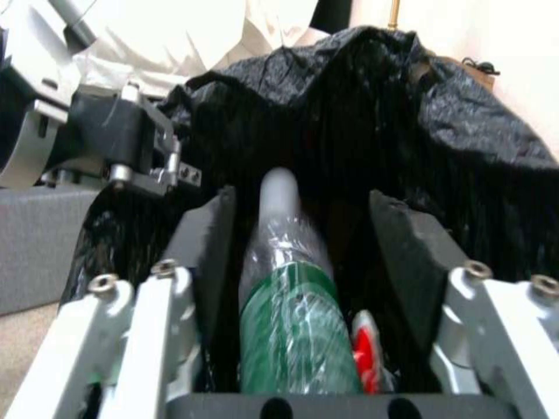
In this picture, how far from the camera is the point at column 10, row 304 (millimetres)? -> 541 millimetres
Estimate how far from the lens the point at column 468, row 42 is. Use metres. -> 0.789 metres
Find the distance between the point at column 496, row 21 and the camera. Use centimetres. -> 73.9 centimetres
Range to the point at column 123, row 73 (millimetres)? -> 560 millimetres
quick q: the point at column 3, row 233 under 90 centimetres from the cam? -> Yes
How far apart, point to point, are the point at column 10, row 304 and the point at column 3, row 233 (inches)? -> 4.3 inches
